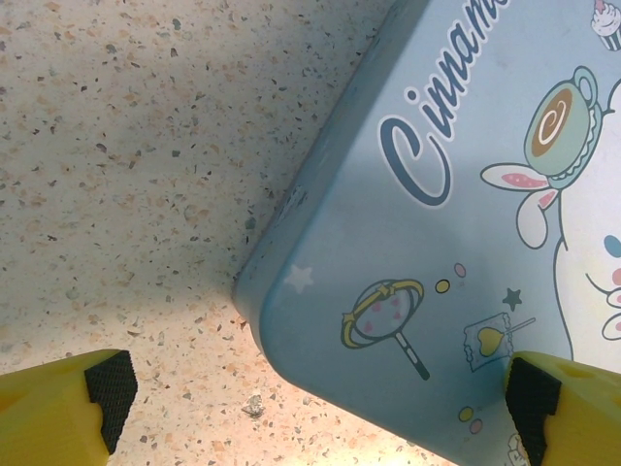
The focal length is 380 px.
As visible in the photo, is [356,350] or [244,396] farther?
[244,396]

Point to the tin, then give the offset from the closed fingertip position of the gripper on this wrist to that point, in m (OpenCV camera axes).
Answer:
[426, 244], offset (0.026, -0.032, -0.006)

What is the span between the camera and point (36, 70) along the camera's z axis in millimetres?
132

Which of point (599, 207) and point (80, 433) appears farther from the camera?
point (599, 207)

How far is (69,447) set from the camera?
0.235ft

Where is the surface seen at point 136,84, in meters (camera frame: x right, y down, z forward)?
(-0.066, -0.056, 0.142)

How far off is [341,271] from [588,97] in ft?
0.299

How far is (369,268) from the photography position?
82mm

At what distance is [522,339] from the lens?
0.095m

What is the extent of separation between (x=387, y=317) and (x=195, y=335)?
0.086 metres

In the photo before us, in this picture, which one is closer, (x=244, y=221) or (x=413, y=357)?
(x=413, y=357)

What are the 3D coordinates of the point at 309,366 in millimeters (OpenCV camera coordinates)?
(0, 27, 77)

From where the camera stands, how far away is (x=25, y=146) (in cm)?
12.9

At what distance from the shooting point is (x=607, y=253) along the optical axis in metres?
0.106

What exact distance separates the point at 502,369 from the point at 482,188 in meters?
0.045

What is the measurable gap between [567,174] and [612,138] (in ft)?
0.072

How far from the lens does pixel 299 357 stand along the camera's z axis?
7.7 centimetres

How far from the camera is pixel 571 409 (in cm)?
7.0
